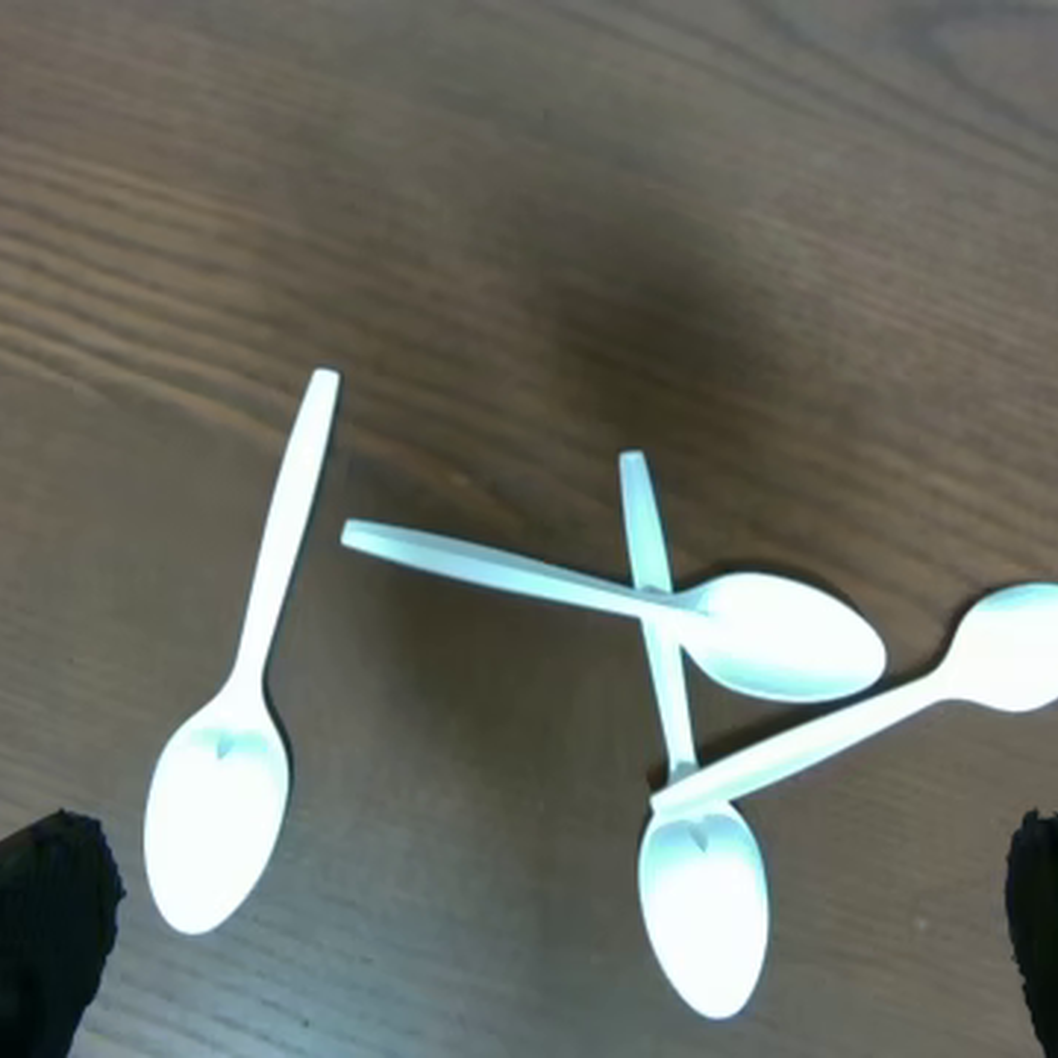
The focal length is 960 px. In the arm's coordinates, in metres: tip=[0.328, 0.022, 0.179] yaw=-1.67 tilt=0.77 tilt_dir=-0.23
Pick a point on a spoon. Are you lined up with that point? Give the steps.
Spoon: at (221, 777)
Where the gripper would land if lowered vertically: (458, 846)
Gap right in the image ~ -0.067 m
Gap up in the image ~ 0.017 m
Image right, in the arm's axes = (cos(yaw), sin(yaw)) = (cos(-1.67), sin(-1.67)) = (-0.099, -0.995)
Image up, in the arm's axes = (-sin(yaw), cos(yaw)) = (0.995, -0.099)
Move = gap right * image right + gap up * image up = -0.067 * (-0.099, -0.995) + 0.017 * (0.995, -0.099) = (0.024, 0.065) m
Goal = tip + move = (0.328, 0.022) + (0.024, 0.065) = (0.352, 0.087) m
Length of the move = sqrt(0.024**2 + 0.065**2) = 0.069 m
Lined up (within 0.02 m)? 0.069 >= 0.02, so no
